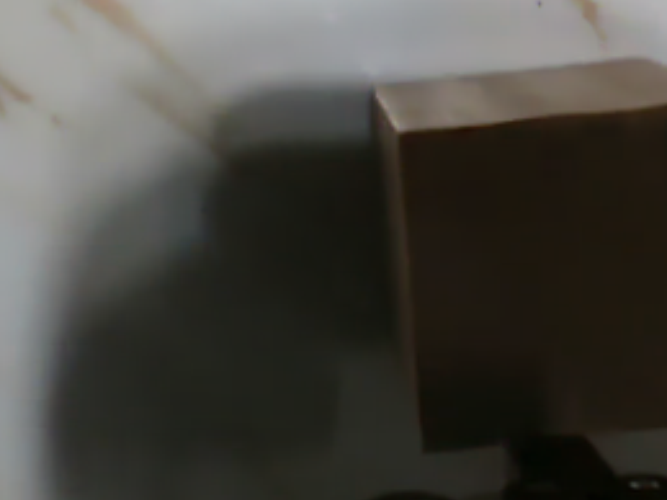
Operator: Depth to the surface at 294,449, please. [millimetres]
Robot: 268 mm
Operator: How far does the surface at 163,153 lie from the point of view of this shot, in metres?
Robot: 0.249 m
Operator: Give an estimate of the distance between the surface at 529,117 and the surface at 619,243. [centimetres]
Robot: 2.6 cm
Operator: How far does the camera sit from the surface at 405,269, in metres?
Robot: 0.180 m
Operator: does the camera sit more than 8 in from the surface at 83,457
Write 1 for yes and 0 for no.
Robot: 1
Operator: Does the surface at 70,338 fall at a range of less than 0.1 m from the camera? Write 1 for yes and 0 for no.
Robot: 0
